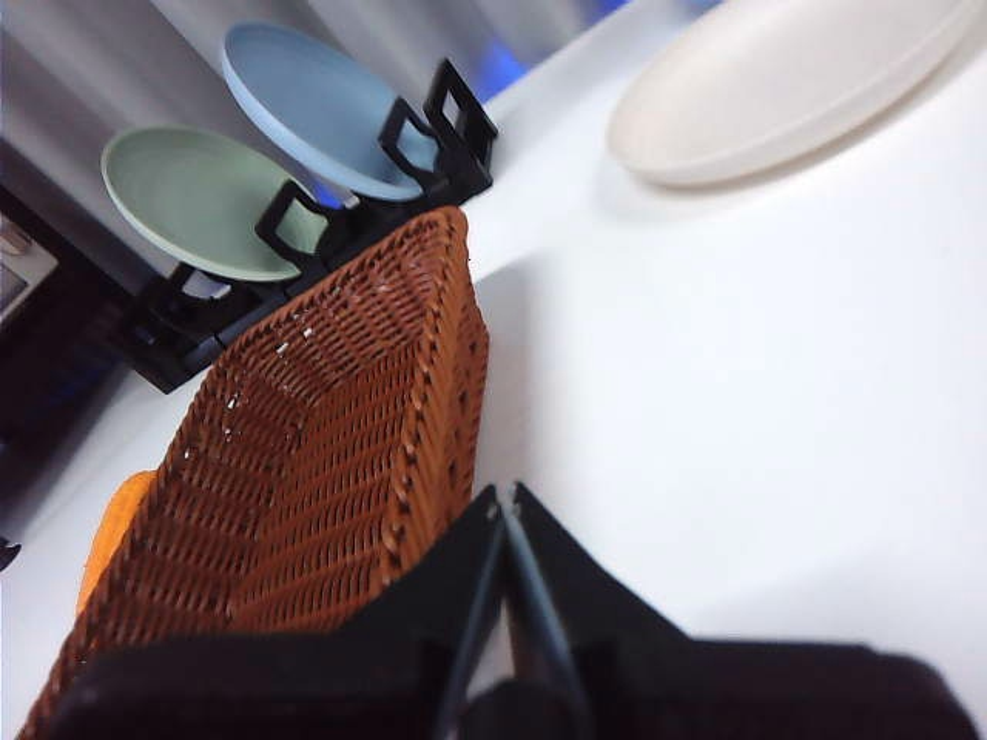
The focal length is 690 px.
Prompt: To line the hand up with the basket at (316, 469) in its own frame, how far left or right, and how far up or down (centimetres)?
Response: 10.5 cm to the left and 12.1 cm down

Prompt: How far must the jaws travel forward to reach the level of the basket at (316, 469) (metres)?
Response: 0.236 m

